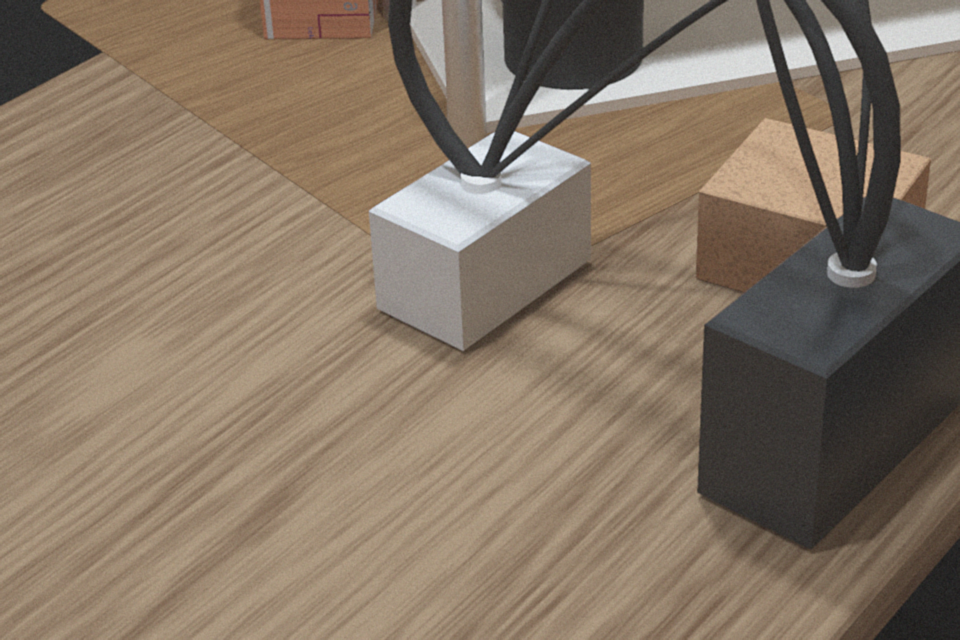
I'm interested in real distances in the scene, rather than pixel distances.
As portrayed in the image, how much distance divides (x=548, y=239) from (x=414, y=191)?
6.7 centimetres

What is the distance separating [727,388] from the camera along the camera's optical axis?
0.740m

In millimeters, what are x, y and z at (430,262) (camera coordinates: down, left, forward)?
(-26, 22, 852)

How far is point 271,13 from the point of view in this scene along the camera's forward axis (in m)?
1.117

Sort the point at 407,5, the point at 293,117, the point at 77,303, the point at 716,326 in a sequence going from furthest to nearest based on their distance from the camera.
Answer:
the point at 293,117, the point at 77,303, the point at 407,5, the point at 716,326

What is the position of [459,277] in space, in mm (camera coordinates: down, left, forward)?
(-19, 9, 843)

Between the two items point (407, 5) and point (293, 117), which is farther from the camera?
point (293, 117)

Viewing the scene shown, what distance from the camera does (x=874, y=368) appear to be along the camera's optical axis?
28.88 inches

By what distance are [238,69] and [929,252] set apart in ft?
1.571

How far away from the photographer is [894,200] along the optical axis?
0.795 meters

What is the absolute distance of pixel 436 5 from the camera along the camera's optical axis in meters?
1.140

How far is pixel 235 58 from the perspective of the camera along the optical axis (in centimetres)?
111.0

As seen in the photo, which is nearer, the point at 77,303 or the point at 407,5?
the point at 407,5

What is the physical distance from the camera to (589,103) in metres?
1.037

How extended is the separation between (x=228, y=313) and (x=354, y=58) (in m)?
0.255

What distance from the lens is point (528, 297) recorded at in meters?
0.893

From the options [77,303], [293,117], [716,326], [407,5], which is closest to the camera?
[716,326]

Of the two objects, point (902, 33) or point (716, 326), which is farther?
point (902, 33)

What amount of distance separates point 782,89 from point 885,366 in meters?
0.122

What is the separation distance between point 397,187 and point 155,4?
0.272m

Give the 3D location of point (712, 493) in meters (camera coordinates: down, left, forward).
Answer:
(0.071, -0.095, 0.776)

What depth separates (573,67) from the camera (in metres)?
1.042

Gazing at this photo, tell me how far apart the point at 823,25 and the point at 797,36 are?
2.1 cm
